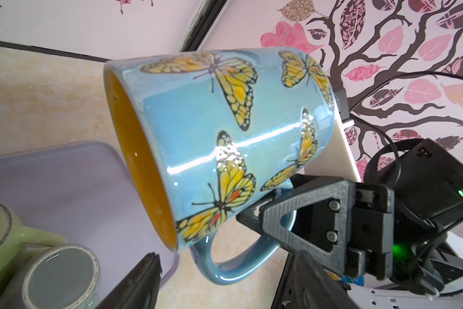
Moving the blue mug at (x=230, y=138) toward the grey mug at (x=60, y=276): is that a move to the left or to the right in this view?
left
Should the gripper go up or down in the frame to approach the blue mug at (x=230, y=138)?
up
hey, quick one: if someone slid the blue mug at (x=230, y=138) over to the grey mug at (x=60, y=276), would it be getting closer to the camera or farther from it?
farther
To place the grey mug at (x=60, y=276) at the blue mug at (x=230, y=138), would a person move it down or up in the picture?
up
